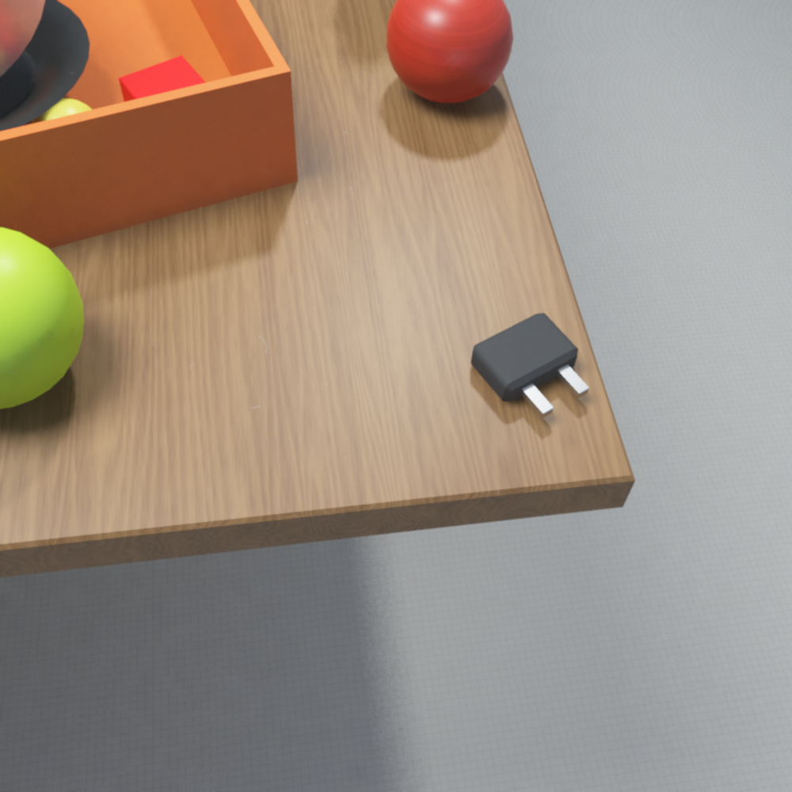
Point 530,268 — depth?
Close to 52.4 cm.
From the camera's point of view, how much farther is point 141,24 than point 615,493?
Around 17.2 cm deeper.
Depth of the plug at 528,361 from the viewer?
46.9 cm from the camera.
